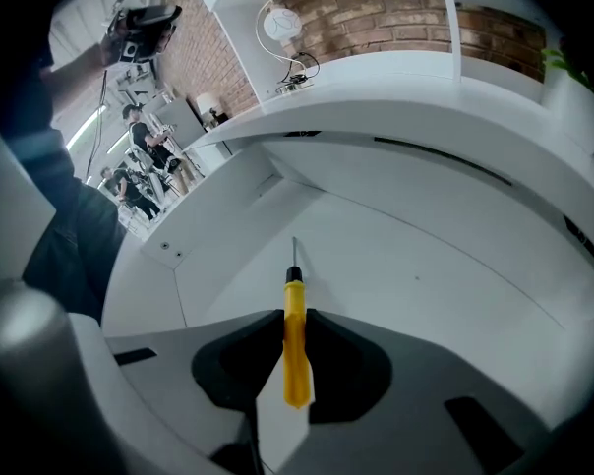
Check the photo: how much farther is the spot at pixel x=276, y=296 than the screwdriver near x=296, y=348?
6.3 cm.
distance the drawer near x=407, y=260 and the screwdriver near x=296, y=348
13.0 cm.
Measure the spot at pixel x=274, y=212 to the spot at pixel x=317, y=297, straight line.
15.0 cm.
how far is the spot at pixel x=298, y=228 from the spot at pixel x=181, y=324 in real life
22.2 cm.
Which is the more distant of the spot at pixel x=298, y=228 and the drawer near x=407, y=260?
The spot at pixel x=298, y=228.
